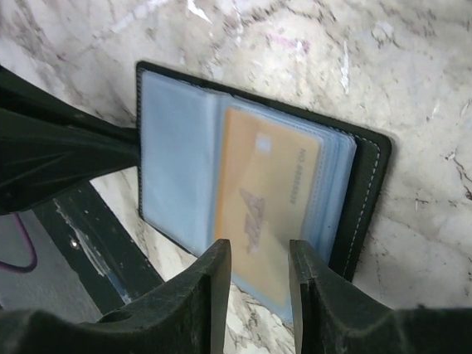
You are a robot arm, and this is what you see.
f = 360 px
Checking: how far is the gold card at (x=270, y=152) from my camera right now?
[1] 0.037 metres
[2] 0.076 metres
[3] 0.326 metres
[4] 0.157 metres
[4]
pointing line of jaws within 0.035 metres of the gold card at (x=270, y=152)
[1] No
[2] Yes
[2]
